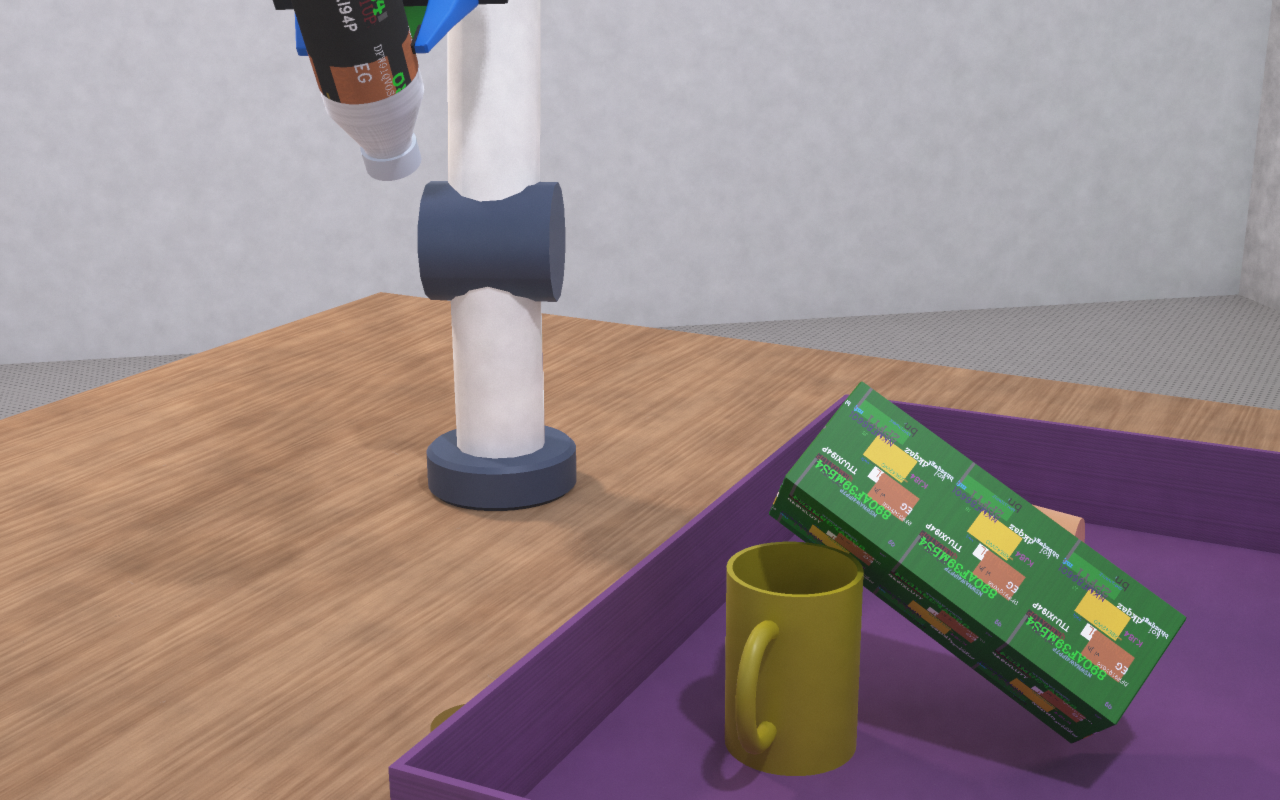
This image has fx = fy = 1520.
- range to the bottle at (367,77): 74.3 centimetres
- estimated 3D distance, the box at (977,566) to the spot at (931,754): 11.1 centimetres
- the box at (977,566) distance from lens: 76.4 centimetres
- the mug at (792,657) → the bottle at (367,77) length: 35.6 centimetres
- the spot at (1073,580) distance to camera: 76.4 centimetres
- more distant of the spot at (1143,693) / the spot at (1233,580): The spot at (1233,580)
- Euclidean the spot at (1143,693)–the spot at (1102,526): 25.4 centimetres
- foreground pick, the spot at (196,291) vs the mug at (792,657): The mug at (792,657)
